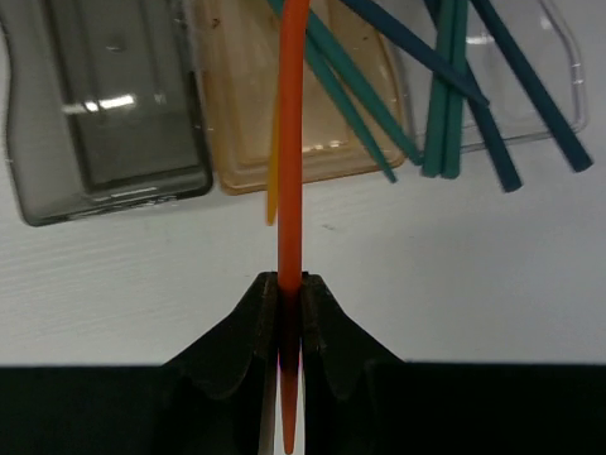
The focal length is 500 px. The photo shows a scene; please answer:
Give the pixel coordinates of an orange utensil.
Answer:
(296,103)

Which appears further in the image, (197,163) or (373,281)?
(373,281)

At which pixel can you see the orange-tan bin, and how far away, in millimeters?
(249, 134), 265 millimeters

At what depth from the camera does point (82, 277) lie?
0.267 meters

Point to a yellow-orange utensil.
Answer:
(273, 185)

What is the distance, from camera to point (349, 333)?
96 mm

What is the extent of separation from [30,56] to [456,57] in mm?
207

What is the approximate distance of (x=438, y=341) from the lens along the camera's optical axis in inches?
11.71

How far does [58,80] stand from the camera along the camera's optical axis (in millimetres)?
248

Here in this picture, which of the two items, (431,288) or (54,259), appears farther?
(431,288)

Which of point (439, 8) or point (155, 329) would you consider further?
point (155, 329)

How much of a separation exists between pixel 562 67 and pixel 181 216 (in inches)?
8.94

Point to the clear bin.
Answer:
(546, 27)

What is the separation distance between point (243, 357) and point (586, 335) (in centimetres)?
29.2

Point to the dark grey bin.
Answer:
(97, 65)

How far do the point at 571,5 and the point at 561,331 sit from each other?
0.618ft

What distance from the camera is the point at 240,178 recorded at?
0.268m

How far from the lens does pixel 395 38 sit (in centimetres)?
21.0

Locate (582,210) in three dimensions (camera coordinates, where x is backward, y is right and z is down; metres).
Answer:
(-0.294, 0.164, -0.010)

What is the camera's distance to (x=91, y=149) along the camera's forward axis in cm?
25.6

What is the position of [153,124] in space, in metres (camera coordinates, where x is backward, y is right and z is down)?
(-0.258, -0.079, -0.054)

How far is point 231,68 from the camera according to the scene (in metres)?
0.258
